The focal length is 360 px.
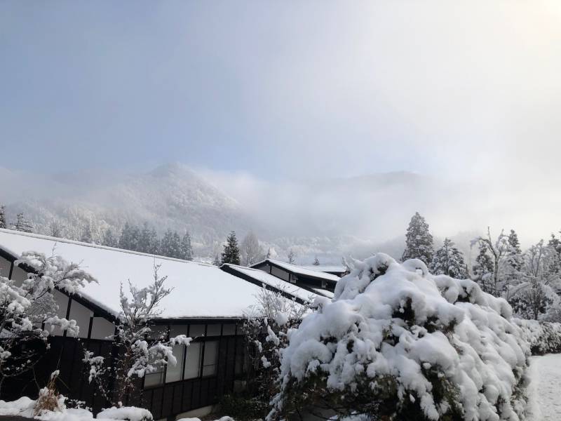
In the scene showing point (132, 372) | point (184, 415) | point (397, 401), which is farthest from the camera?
point (184, 415)

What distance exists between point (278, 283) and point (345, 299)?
1404 centimetres

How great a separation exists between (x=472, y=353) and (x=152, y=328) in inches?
334

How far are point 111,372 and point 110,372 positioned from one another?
2 cm

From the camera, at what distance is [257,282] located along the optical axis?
17766mm

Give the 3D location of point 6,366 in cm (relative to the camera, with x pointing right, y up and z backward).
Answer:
(-702, -400, -925)

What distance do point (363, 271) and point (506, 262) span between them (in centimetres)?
2327

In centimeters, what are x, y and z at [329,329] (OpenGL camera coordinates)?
(55, -134, -408)

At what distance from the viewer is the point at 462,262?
4416 cm

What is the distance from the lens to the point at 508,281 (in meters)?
24.3

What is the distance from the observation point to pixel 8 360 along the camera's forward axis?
935 centimetres

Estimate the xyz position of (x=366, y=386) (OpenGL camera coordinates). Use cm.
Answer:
(88, -180, -369)

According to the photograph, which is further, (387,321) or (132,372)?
(132,372)

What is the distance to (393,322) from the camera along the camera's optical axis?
4098 mm

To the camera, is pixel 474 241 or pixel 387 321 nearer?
pixel 387 321

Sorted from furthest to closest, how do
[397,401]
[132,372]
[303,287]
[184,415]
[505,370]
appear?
[303,287] → [184,415] → [132,372] → [505,370] → [397,401]

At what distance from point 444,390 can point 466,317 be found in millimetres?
1664

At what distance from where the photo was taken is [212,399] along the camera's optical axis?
11.6 metres

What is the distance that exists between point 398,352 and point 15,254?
10311mm

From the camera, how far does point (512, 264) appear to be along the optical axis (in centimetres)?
3102

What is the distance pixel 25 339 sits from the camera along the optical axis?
8.35 meters

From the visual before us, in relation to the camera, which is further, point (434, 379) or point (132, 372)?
point (132, 372)

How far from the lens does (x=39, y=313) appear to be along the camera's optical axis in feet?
28.6
